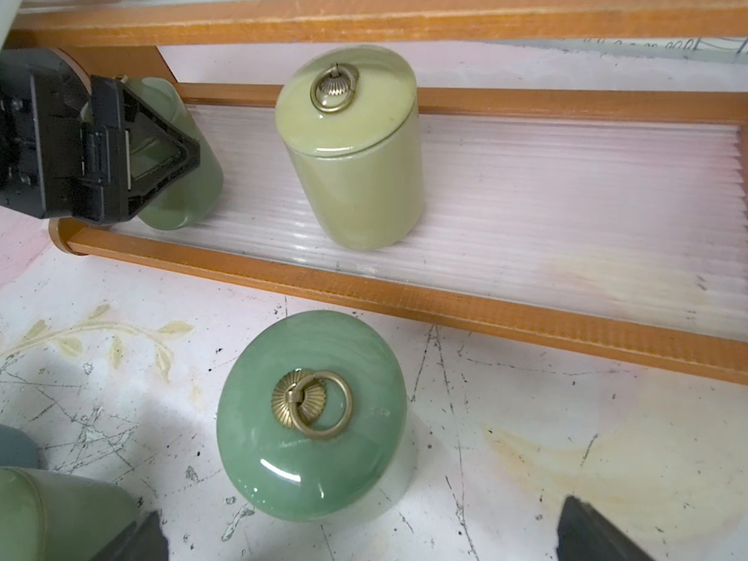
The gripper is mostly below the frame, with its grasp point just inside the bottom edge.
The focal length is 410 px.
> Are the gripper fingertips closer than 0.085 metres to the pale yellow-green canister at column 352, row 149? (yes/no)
no
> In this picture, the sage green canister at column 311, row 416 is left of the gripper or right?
left
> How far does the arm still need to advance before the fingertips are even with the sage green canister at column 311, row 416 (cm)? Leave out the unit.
5.5
